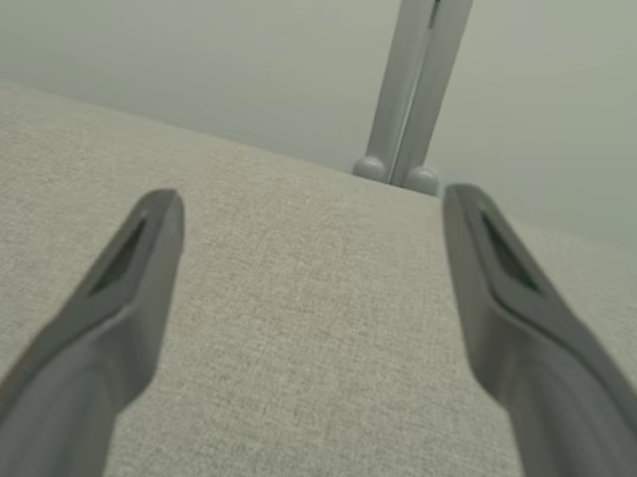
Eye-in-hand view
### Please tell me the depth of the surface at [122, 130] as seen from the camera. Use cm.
46.3 centimetres.

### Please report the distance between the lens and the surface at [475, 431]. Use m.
0.290 metres.

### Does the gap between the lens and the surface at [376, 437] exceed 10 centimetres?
Yes.

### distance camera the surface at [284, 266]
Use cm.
35.4 centimetres.

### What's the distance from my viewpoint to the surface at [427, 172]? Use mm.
801 millimetres.

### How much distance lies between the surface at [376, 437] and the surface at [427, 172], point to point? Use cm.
56.2 centimetres.

